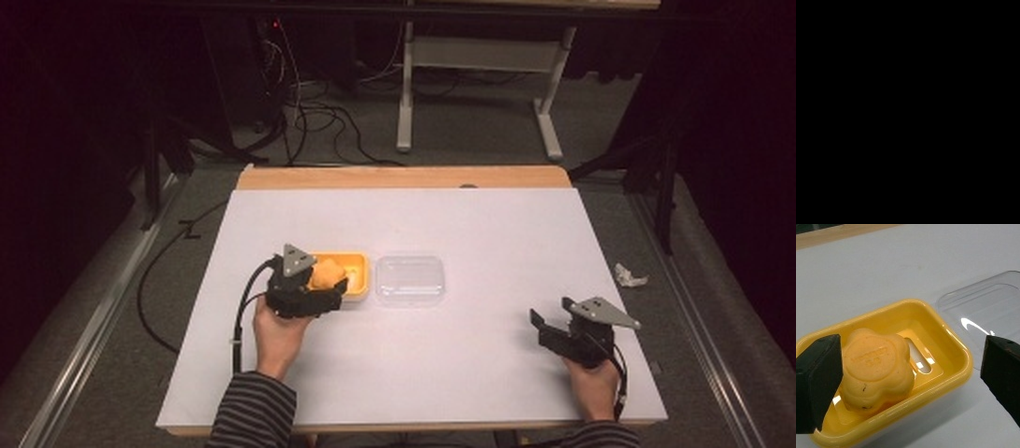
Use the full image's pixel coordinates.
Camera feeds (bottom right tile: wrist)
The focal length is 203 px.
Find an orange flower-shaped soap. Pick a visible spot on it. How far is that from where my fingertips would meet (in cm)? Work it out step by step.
Where the fingertips would meet: pixel (909, 349), depth ≈ 11.4 cm
Orange flower-shaped soap: pixel (875, 368), depth ≈ 13.8 cm
Forward = object depth − fingertip depth = 13.8 − 11.4 = 2.4 cm
Right of the fingertips ≈ -2.1 cm
Down from the fingertips ≈ 1.4 cm
Distance = √(forward² + right² + down²) = √(2.4² + (-2.1)² + 1.4²) = 3.5 cm
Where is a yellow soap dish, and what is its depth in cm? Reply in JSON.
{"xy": [956, 359], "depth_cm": 16.7}
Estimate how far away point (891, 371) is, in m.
0.137
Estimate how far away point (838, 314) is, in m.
0.229
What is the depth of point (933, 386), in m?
0.142
